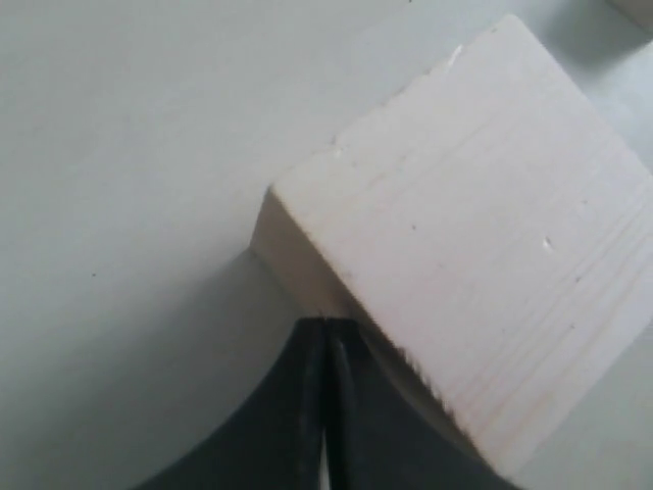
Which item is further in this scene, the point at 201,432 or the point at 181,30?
the point at 181,30

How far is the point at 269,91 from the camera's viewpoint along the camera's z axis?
0.649ft

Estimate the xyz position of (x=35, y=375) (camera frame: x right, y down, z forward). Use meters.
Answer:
(-0.092, 0.048, 0.160)

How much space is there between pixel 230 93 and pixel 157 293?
0.080 meters

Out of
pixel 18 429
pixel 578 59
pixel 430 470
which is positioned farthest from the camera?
pixel 578 59

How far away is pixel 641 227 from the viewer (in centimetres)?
12.2

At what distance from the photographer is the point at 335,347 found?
0.099 metres

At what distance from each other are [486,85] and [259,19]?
0.115 m

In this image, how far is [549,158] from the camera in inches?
4.75

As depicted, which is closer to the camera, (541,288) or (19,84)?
(541,288)

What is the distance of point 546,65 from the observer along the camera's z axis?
128 millimetres

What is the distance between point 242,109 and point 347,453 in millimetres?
151

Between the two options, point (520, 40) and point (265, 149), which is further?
point (265, 149)

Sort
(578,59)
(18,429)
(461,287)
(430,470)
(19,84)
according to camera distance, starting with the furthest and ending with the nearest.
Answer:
(578,59), (19,84), (18,429), (461,287), (430,470)

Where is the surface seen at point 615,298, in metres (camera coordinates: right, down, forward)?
(0.066, 0.017, 0.115)

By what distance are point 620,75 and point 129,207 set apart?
221 millimetres

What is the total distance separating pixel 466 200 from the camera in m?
0.113

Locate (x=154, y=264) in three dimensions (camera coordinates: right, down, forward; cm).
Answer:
(-5.9, 1.5, 17.5)

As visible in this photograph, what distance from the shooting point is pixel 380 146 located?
0.371 feet

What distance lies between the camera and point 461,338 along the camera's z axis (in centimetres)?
10.5

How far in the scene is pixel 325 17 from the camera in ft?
0.689

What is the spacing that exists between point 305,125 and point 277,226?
8.3 centimetres
